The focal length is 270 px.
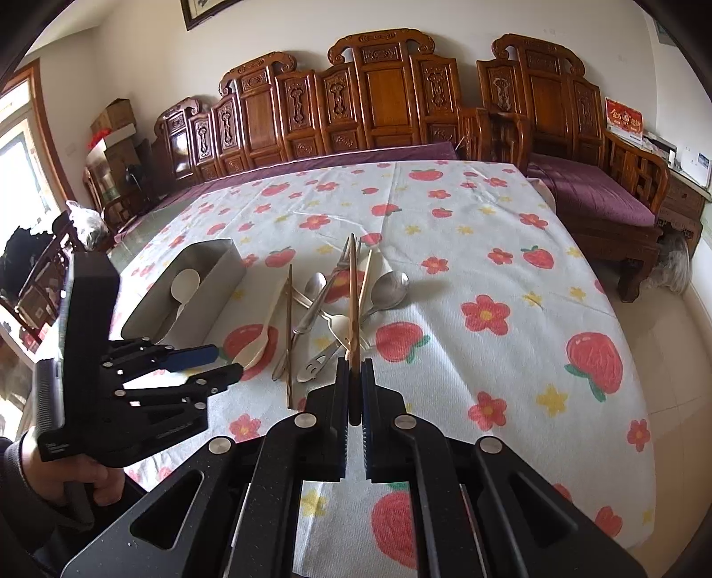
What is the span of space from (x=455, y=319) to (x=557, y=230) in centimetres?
27.9

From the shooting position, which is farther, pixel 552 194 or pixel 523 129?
pixel 552 194

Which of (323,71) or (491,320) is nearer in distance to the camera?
(491,320)

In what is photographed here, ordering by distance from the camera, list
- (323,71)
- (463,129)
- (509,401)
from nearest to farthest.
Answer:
(509,401) → (463,129) → (323,71)

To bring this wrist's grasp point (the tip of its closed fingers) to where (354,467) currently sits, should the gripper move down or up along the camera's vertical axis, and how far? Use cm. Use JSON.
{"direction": "down", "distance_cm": 9.6}

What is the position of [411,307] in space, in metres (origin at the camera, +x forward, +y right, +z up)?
(0.297, 0.063, -0.008)

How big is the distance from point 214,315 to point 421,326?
26.4 cm

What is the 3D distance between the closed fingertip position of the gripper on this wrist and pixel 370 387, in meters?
0.030

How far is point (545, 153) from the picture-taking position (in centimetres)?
94.9

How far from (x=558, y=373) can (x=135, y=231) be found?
4.169ft

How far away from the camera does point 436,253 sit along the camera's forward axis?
14.05 inches

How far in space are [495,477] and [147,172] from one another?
2420 mm

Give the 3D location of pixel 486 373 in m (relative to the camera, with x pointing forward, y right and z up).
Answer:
(0.224, 0.121, -0.067)

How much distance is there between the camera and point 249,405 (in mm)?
242

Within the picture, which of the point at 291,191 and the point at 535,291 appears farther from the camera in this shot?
the point at 291,191

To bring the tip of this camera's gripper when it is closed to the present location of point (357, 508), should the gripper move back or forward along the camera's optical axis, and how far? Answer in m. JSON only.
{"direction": "forward", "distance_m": 0.033}

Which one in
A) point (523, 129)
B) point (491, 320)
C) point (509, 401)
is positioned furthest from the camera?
point (523, 129)

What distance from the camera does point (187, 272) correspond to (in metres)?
0.390

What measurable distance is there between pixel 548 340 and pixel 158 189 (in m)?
2.395

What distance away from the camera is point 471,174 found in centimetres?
54.2

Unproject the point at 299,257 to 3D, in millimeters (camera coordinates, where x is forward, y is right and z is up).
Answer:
(406, -83, 65)

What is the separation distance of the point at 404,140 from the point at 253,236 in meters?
1.018

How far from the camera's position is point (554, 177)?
2.237ft

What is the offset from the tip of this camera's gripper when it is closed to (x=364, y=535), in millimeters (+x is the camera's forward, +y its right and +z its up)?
(16, 6, -137)

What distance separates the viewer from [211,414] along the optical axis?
238mm

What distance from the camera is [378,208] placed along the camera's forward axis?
18.70 inches

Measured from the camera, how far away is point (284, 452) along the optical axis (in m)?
0.064
